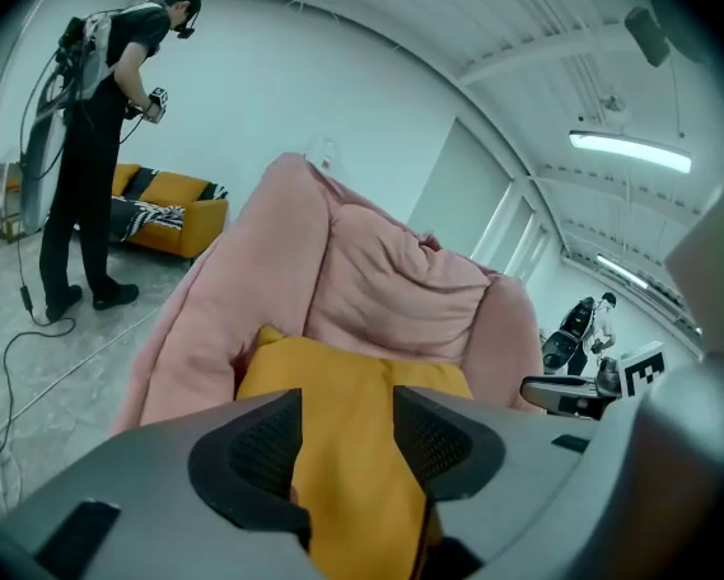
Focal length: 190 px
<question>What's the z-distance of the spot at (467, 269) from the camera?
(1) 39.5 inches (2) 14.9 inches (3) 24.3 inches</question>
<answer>(2) 14.9 inches</answer>
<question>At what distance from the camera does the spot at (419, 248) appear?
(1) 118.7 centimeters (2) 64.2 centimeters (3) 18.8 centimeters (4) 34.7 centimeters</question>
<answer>(4) 34.7 centimeters</answer>
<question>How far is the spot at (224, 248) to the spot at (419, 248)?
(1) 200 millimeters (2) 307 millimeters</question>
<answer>(2) 307 millimeters</answer>
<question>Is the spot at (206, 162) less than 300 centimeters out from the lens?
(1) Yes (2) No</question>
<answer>(1) Yes</answer>
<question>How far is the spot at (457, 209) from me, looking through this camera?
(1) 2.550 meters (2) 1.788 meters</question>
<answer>(1) 2.550 meters</answer>
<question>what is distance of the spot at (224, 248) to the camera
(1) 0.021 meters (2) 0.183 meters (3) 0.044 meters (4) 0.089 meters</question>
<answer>(2) 0.183 meters</answer>
